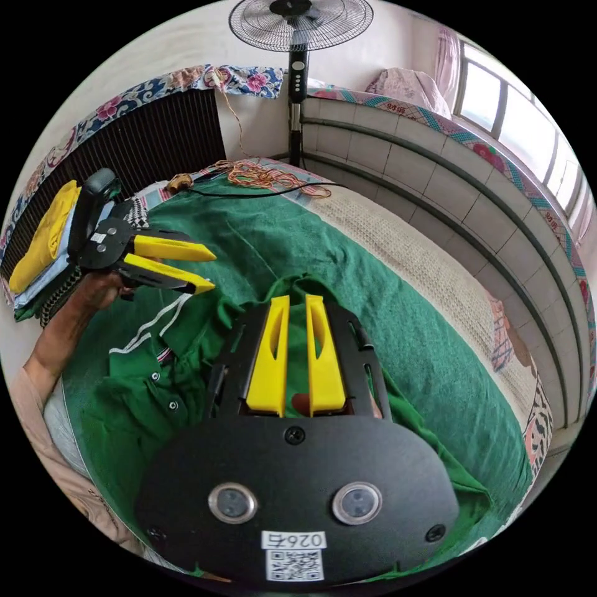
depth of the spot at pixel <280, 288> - 31.1 cm
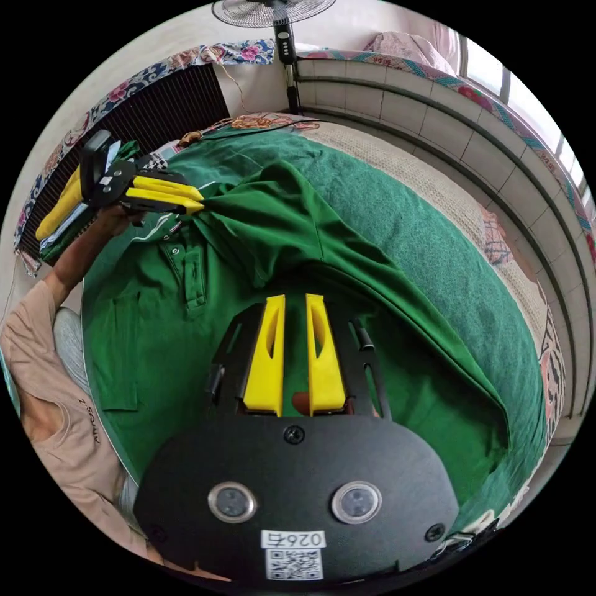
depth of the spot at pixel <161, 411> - 19.0 cm
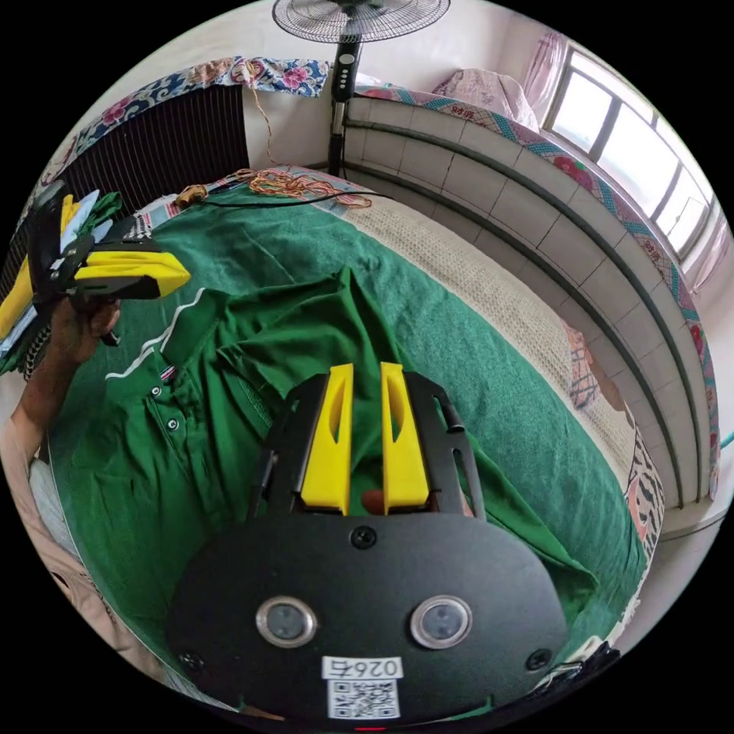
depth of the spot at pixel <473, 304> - 42.7 cm
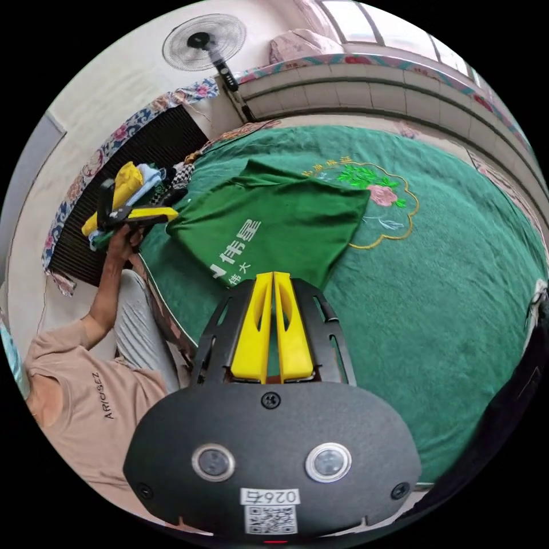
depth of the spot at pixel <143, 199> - 58.0 cm
